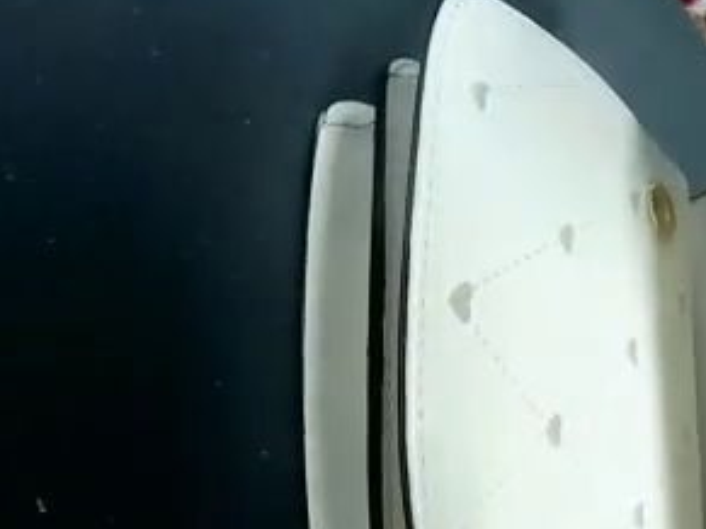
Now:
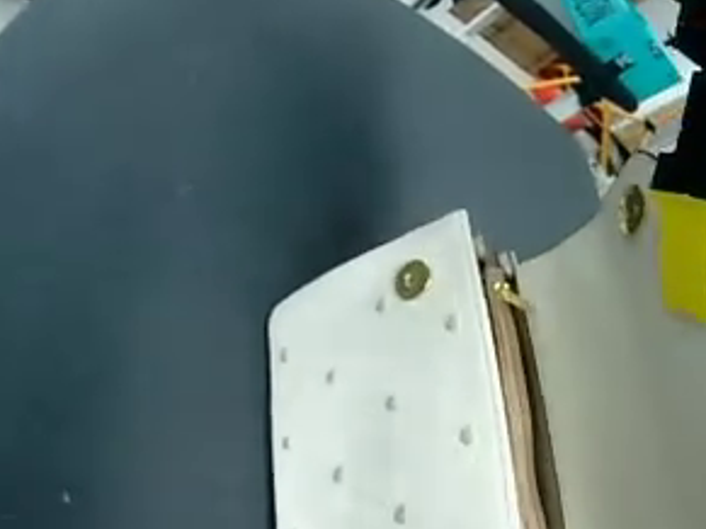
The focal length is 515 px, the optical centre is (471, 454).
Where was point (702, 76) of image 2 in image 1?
moved
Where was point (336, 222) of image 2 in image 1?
hidden
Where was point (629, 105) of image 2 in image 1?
out of view
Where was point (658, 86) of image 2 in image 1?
out of view
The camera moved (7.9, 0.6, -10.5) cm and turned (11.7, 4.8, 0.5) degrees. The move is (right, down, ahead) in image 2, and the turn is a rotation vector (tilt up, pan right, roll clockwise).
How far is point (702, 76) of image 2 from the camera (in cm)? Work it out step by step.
In image 1: it moved, so can't triangulate
Depth by eye ≈ 11.5 cm
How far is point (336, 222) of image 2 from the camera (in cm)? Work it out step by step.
In image 1: hidden, so can't triangulate
Depth by eye ≈ 31.5 cm
